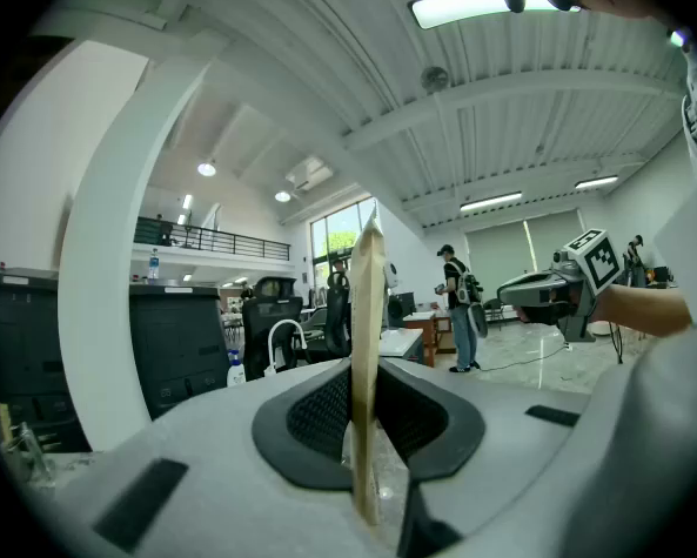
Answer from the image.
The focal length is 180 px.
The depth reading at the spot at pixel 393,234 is 5.2 m.
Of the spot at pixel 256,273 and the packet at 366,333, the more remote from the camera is the spot at pixel 256,273.
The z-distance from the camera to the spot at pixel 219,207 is 5.3 m.
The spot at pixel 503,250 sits 3.8 m from the camera.
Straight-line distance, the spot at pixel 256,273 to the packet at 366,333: 7.5 m.
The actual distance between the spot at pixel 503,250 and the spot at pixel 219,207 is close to 9.0 m.
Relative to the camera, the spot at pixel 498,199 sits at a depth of 2.5 m.
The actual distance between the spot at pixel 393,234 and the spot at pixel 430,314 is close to 3.2 m.
